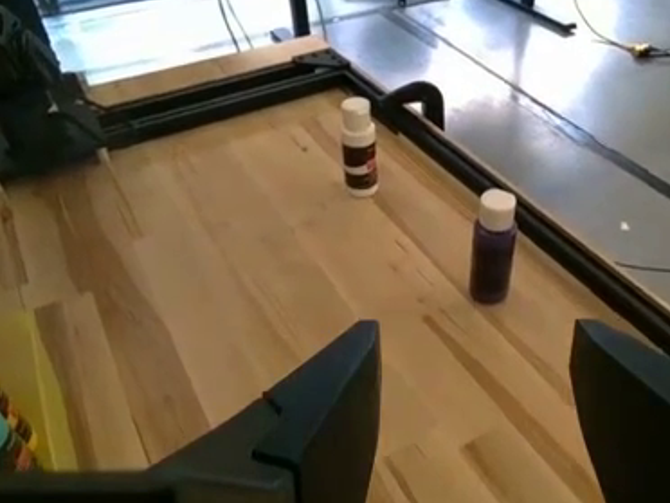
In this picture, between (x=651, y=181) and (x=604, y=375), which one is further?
(x=651, y=181)

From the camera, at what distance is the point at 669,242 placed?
171.2 cm

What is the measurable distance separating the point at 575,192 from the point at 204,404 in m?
1.805

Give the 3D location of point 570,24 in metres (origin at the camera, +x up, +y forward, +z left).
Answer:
(1.243, 2.989, -1.279)

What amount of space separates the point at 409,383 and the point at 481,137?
1984 mm

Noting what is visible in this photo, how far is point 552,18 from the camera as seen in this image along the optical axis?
3054 mm

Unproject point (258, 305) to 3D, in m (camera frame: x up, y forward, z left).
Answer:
(-0.045, 0.508, 0.062)

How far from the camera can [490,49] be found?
286.7 centimetres

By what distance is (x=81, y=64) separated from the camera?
2.976 meters

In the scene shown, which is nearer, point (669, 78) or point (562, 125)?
point (562, 125)

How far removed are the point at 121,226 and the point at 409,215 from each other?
0.923ft

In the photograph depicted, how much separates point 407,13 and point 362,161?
9.916ft

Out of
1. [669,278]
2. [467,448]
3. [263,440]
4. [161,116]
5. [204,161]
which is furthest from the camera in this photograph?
[669,278]

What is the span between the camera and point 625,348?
83 millimetres

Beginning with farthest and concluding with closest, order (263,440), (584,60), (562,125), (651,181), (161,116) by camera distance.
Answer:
(584,60) → (562,125) → (651,181) → (161,116) → (263,440)

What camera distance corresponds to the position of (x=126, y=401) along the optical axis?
0.449 meters

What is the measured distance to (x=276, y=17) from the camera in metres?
3.273

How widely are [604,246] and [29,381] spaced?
1.683 m

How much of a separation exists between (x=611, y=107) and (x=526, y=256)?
2.200m

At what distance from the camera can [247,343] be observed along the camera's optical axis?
0.477 meters

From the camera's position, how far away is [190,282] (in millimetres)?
537

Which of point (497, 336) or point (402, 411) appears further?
point (497, 336)

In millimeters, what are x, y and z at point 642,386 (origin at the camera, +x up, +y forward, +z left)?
(-18, 71, -40)
